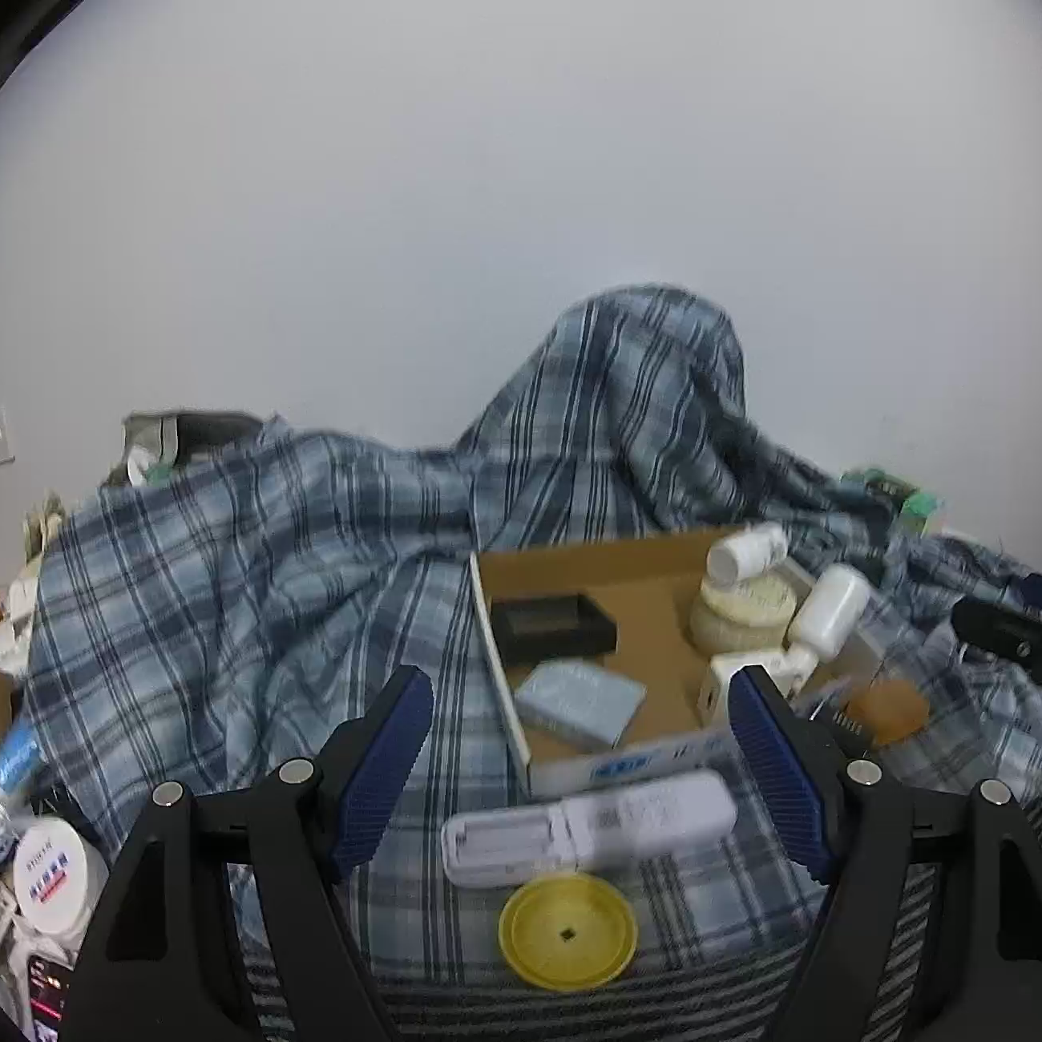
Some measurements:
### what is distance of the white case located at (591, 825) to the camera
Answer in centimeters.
About 19.9 centimeters.

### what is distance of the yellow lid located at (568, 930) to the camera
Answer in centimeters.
About 16.1 centimeters.

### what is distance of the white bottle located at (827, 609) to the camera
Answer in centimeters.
About 28.7 centimeters.

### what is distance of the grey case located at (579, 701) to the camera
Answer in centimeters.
About 26.2 centimeters.

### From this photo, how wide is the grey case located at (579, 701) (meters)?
roughly 0.064 meters

